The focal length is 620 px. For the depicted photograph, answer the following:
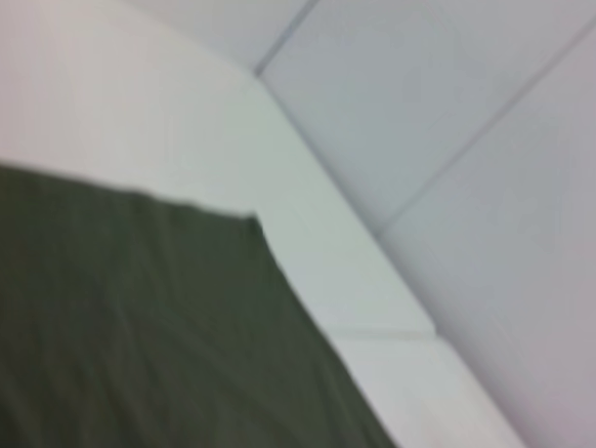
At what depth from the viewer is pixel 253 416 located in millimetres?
449

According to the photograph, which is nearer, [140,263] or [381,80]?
[140,263]

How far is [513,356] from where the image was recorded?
860mm

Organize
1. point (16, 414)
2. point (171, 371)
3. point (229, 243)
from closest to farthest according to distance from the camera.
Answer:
point (16, 414) → point (171, 371) → point (229, 243)

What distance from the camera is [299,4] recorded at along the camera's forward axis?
1.079m

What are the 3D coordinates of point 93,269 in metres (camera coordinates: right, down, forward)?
(-0.143, 0.032, 0.436)

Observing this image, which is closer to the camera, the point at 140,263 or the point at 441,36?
the point at 140,263

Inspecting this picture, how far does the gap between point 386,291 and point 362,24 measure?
456 millimetres

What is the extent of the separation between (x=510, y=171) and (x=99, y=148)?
568 millimetres

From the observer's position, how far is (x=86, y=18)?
0.746 metres

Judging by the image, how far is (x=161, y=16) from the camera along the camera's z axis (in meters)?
0.948

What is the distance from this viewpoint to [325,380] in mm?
534

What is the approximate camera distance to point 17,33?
605 mm

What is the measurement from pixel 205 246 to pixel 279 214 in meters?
0.194

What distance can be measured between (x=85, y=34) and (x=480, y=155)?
21.71 inches

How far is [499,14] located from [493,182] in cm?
23.6

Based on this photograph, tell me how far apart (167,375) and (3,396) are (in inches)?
4.83

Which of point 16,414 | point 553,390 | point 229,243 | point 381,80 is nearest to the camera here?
point 16,414

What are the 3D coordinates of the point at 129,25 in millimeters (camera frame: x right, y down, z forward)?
(-224, -264, 829)

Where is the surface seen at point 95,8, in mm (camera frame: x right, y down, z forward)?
(-255, -272, 787)

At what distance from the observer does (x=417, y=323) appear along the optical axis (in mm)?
819

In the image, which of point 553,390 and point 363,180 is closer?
point 553,390

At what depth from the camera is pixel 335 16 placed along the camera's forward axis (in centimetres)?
104.7
